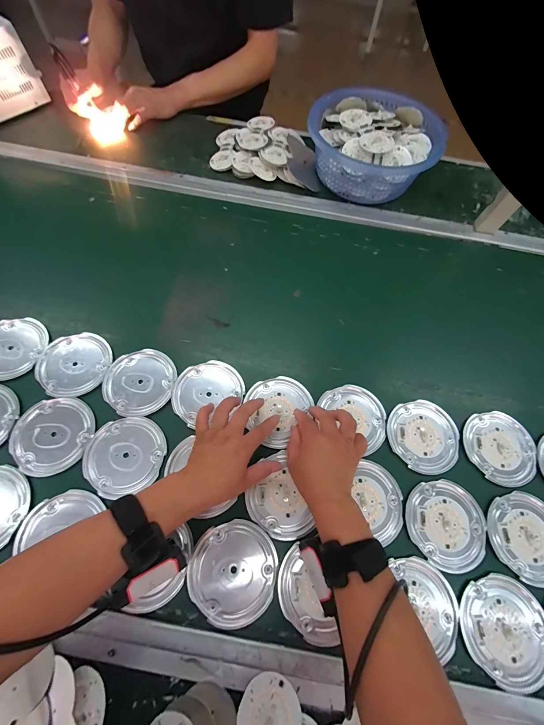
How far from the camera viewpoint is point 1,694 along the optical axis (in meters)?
0.289

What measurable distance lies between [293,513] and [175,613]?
0.568ft

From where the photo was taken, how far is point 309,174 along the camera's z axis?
0.628m

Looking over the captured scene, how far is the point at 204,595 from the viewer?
1.106 ft

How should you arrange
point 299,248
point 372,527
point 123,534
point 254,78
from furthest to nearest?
point 254,78, point 299,248, point 372,527, point 123,534

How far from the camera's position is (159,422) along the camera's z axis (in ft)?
1.355

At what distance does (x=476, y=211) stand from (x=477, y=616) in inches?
28.46

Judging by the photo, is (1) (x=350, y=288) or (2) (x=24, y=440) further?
(1) (x=350, y=288)

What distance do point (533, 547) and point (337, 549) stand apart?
1.003ft

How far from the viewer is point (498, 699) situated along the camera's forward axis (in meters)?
0.311

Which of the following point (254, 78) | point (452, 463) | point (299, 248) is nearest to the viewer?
point (452, 463)

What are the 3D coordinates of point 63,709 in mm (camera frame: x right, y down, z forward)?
(-242, 403, 332)

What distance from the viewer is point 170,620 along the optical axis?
325mm

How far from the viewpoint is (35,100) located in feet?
2.214

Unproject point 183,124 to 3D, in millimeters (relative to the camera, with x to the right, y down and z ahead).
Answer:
(-213, -573, 688)

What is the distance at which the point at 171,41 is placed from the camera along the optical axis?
70.3cm

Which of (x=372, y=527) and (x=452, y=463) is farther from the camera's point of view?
(x=452, y=463)

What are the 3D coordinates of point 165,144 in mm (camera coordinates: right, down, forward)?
(-242, -497, 652)

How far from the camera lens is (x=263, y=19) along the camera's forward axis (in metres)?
0.639

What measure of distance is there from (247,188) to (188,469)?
0.582 m

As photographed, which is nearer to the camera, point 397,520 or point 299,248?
point 397,520

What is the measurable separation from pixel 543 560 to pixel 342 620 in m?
0.315

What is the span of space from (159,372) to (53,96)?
2.646 feet
